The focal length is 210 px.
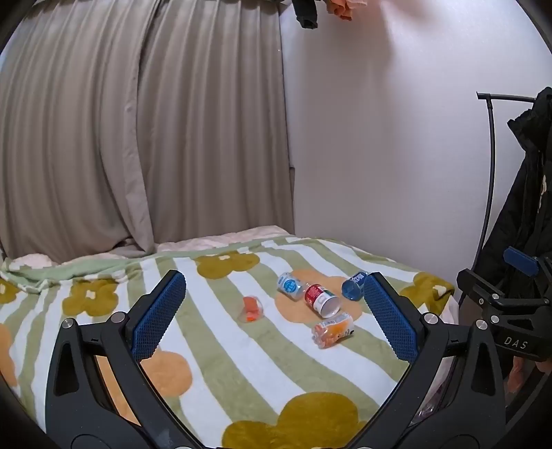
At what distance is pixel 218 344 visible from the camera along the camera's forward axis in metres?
0.439

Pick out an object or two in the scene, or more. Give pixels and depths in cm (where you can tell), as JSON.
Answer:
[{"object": "orange printed cup", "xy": [333, 330], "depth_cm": 41.4}, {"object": "beige curtain", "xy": [142, 137], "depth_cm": 90.7}, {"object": "light blue cup", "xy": [290, 286], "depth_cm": 61.8}, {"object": "striped flower blanket", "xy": [242, 373], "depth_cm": 35.5}, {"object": "white wall", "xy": [380, 155], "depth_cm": 84.9}, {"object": "dark blue cup", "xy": [354, 285]}]

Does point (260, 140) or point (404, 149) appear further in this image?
point (260, 140)

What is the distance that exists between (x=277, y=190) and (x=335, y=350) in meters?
1.071

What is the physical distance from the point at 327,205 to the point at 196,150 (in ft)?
2.573

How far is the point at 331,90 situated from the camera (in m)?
1.012

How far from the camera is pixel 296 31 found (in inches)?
44.98

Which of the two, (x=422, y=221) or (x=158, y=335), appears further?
(x=422, y=221)

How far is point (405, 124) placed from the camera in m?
0.720

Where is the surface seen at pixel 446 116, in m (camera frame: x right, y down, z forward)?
(0.664, -0.373, 0.560)

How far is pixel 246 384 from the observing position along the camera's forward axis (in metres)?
0.326

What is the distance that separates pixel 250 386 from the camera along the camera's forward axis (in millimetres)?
321

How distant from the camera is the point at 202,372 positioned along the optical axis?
34.6 centimetres

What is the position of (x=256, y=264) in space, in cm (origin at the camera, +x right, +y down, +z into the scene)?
(-7.2, 19.7, 80.3)

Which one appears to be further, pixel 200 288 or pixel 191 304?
pixel 200 288

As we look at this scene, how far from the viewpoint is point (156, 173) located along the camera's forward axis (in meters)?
0.993

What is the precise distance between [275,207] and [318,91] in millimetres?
784

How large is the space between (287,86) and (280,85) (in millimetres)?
49
